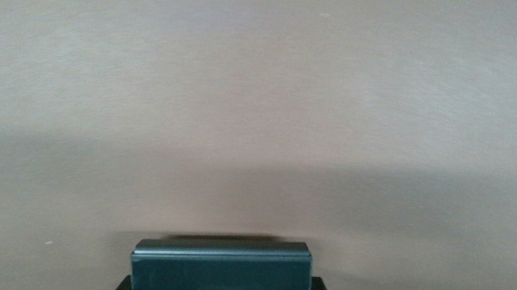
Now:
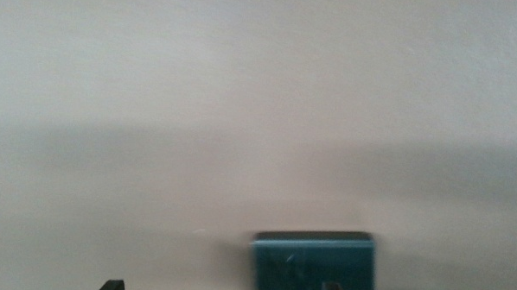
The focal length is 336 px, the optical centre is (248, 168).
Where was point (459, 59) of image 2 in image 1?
[375, 29]
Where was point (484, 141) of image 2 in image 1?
[403, 130]
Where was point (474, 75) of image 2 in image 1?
[391, 51]
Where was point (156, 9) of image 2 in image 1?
out of view
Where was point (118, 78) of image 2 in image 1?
out of view
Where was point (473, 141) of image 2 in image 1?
[391, 131]
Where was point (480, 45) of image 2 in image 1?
[397, 15]
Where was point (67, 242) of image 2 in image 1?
out of view
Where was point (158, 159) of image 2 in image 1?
out of view
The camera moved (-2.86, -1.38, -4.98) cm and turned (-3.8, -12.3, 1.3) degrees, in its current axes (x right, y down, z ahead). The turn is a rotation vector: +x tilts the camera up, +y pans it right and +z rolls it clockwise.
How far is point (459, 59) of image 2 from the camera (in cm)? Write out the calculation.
Same point in image 1: (375, 29)
Lens distortion: small
Corrected for the turn = (375, 29) rotated by (3.8, 12.3, -1.3) degrees = (468, -20)
Shift in y = -20 - 59 = -79 px
Pixels from centre = -20 - 168 = -188 px
Depth = (focal length * move down - pixels from centre * move ahead) / shift = (336 * (-1.38) - (-188) * (-4.98)) / (-79) = (-463.68 - 936.24) / (-79) = -1399.92 / (-79) = 17.7 cm
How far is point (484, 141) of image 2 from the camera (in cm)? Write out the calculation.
Same point in image 1: (403, 130)
Lens distortion: small
Corrected for the turn = (403, 130) rotated by (3.8, 12.3, -1.3) degrees = (503, 95)
Shift in y = 95 - 141 = -46 px
Pixels from centre = 95 - 168 = -73 px
Depth = (focal length * move down - pixels from centre * move ahead) / shift = (336 * (-1.38) - (-73) * (-4.98)) / (-46) = (-463.68 - 363.54) / (-46) = -827.22 / (-46) = 18.0 cm
